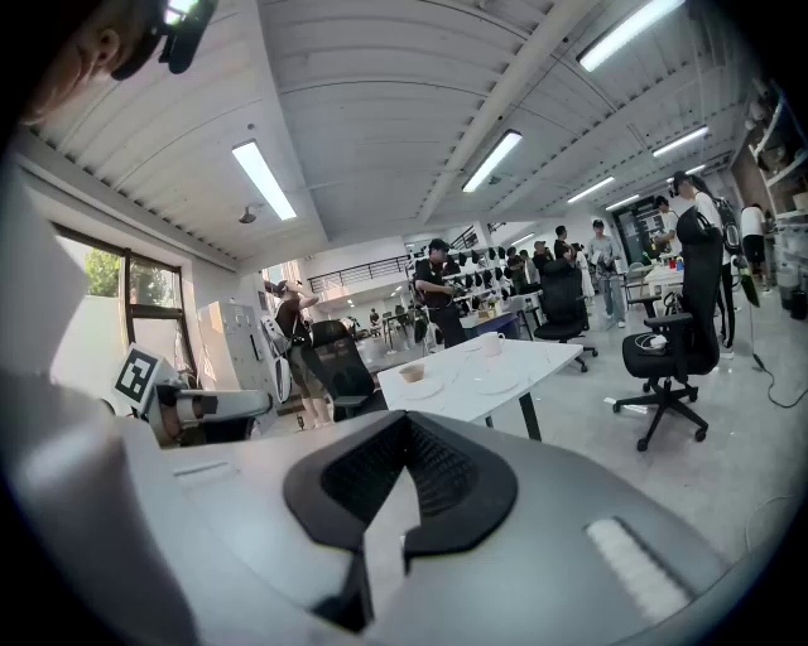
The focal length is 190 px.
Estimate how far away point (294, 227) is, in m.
2.742
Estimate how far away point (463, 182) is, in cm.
277.7
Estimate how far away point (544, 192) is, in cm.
332.9
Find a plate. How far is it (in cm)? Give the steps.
Pixel: (422, 389)
Edge pixels: (402, 395), (441, 383)
Apparent size = √((441 − 402)² + (395 − 383)²) = 41 px
True size ≈ 15.2 cm
Depth = focal length × true size ÷ apparent size = 190 × 15.2 ÷ 41 = 70.4 cm
